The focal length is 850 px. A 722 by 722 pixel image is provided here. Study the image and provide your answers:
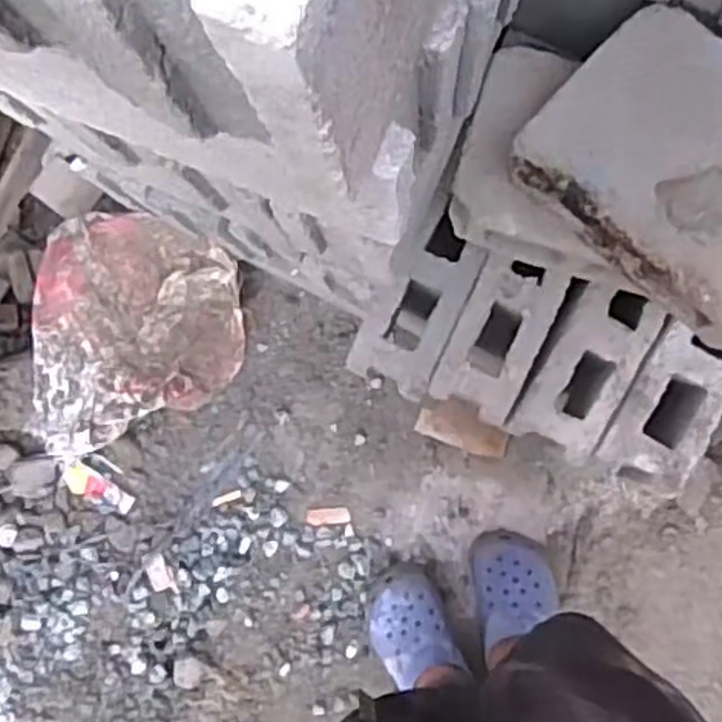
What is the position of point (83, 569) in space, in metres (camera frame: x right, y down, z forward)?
(-0.412, 0.309, 1.267)

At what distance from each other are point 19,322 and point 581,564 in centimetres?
94.0

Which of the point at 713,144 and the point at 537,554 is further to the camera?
the point at 537,554

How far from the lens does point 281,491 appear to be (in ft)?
4.333

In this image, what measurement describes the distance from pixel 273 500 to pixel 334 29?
3.709 ft

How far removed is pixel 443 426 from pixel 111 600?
563mm

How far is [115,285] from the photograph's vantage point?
1231mm

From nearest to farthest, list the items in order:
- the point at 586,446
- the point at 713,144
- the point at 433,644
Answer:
the point at 713,144 < the point at 586,446 < the point at 433,644

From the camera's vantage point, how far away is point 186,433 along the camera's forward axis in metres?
1.310

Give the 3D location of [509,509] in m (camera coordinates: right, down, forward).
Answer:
(0.227, 0.227, 1.319)

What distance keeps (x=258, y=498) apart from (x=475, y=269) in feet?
1.821

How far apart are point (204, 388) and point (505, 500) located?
49.2 centimetres

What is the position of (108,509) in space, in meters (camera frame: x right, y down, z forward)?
(-0.380, 0.223, 1.280)

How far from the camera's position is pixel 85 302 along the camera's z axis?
121.9 cm

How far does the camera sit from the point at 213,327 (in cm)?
130.9

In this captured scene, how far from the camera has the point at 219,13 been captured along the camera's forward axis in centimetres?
21.1

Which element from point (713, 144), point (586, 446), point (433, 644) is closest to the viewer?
point (713, 144)

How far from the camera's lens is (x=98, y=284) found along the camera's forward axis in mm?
1223

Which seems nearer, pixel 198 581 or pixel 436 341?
pixel 436 341

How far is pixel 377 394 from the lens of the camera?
4.400 ft

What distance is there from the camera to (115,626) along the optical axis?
1.275m

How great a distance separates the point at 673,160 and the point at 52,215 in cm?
98.4

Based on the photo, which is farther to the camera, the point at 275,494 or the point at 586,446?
the point at 275,494
